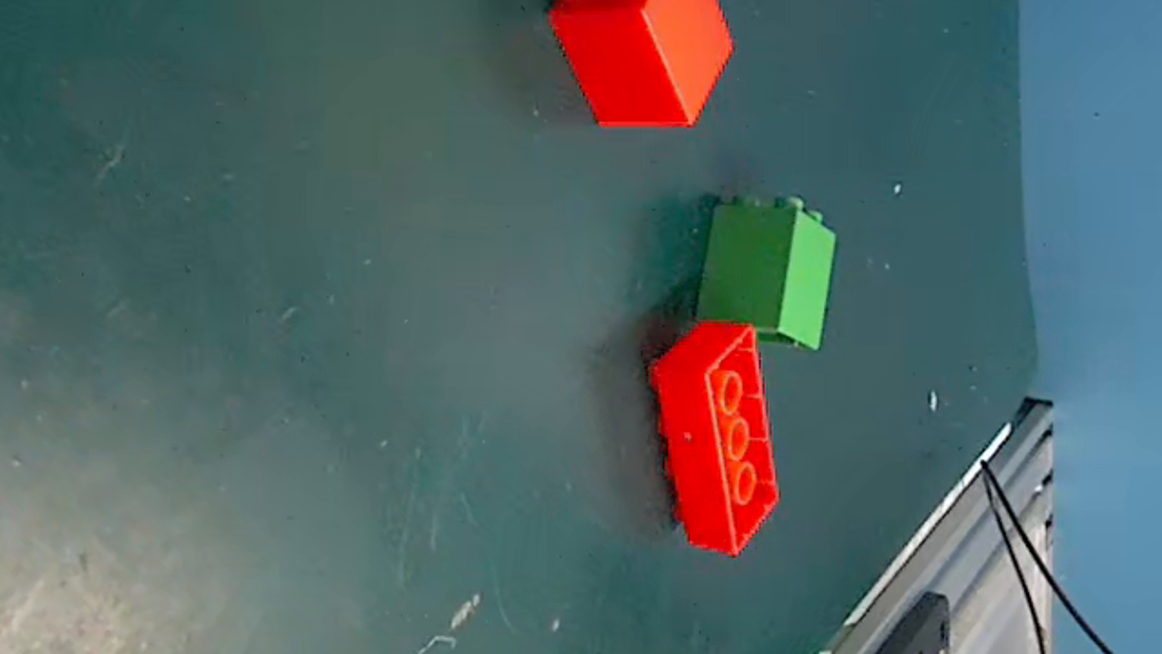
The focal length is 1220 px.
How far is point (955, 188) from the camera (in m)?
0.607
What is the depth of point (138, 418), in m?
0.237
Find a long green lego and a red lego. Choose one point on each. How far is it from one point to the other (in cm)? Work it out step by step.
Long green lego: pixel (765, 280), depth ≈ 39.9 cm
Red lego: pixel (643, 31), depth ≈ 32.1 cm
Difference across the image ≈ 7.6 cm
Depth difference = 39.9 - 32.1 = 7.8 cm
Total distance = √(difference across the image² + depth difference²) = √(7.6² + 7.8²) = 10.9 cm
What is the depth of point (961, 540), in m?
0.644
